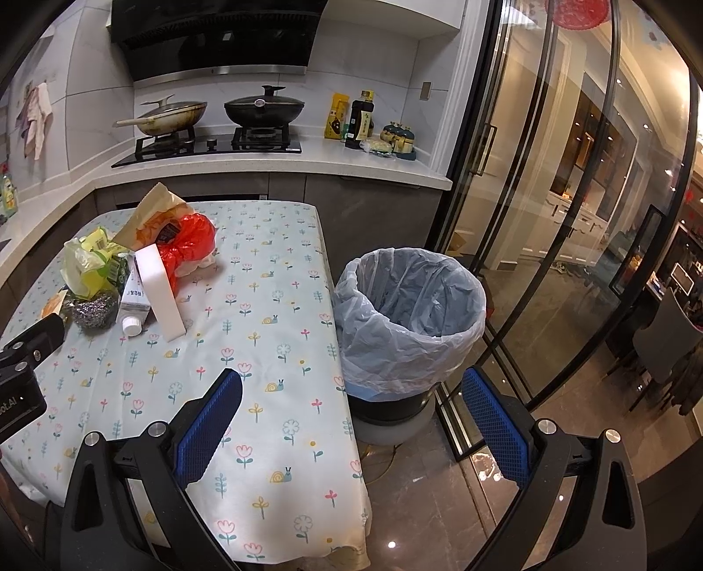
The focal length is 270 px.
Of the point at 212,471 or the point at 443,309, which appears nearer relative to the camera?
the point at 212,471

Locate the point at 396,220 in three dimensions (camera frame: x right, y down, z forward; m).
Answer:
(0.165, -0.284, 0.999)

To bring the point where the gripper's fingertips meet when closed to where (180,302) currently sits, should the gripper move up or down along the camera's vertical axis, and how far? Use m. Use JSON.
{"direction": "up", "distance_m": 0.025}

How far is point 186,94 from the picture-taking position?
0.864 meters

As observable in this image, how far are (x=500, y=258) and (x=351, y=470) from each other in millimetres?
800

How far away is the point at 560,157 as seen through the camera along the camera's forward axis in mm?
508

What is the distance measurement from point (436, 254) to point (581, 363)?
0.463 meters

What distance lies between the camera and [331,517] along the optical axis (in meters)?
0.178

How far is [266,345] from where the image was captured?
1.024ft

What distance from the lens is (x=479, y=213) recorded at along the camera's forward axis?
0.887 metres

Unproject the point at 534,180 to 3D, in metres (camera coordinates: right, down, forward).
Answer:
(0.531, -0.338, 0.619)

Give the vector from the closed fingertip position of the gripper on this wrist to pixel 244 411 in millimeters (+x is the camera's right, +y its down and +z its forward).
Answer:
(-112, 82, 113)

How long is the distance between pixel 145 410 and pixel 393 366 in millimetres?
322

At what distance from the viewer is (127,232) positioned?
249 mm

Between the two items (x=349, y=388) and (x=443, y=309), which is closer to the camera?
(x=349, y=388)

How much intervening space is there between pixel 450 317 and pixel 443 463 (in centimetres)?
75.3

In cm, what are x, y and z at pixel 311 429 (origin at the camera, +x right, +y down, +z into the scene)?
(-4.1, 13.2, 24.3)

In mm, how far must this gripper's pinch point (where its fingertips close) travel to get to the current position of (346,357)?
279

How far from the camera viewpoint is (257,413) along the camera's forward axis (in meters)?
0.245

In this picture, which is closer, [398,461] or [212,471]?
[212,471]

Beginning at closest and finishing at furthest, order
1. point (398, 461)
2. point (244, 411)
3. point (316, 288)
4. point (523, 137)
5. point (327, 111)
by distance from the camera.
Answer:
point (244, 411) → point (316, 288) → point (523, 137) → point (398, 461) → point (327, 111)

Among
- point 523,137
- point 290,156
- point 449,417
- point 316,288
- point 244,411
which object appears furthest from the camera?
point 449,417

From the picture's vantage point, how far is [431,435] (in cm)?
100.3

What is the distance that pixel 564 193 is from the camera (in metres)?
0.517

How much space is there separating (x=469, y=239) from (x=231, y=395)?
1.012 m

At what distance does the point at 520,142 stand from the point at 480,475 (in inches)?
48.94

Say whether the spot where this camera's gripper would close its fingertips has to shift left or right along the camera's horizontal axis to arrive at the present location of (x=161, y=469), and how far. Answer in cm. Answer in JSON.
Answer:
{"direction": "left", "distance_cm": 5.1}
